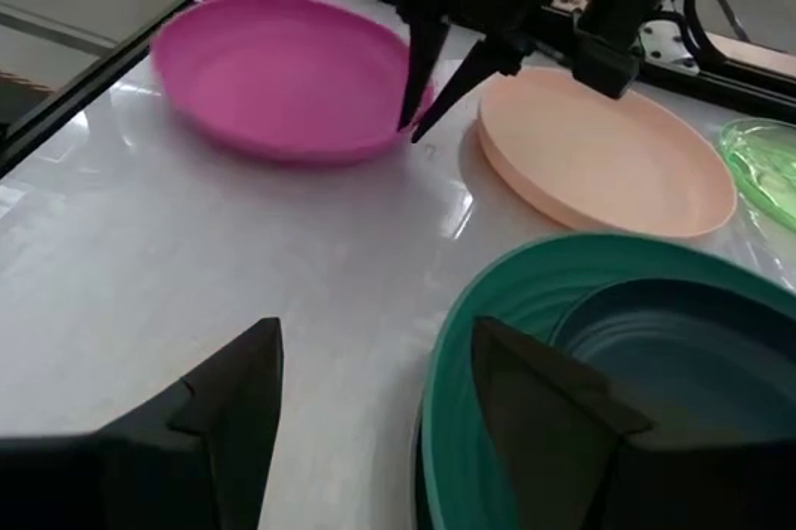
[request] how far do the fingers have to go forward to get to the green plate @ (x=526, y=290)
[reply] 124mm
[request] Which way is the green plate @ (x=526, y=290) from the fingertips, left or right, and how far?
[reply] 86mm to the right
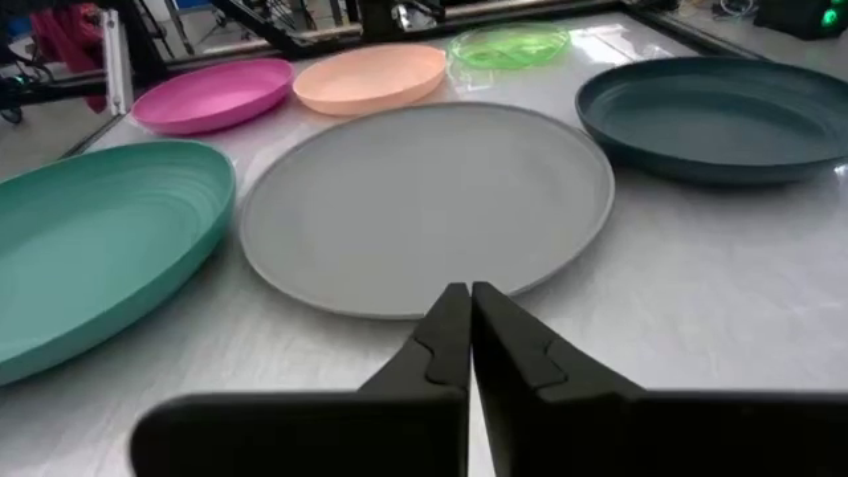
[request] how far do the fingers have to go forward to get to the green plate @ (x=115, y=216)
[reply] 253mm
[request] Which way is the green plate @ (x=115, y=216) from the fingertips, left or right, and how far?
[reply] 275mm to the left
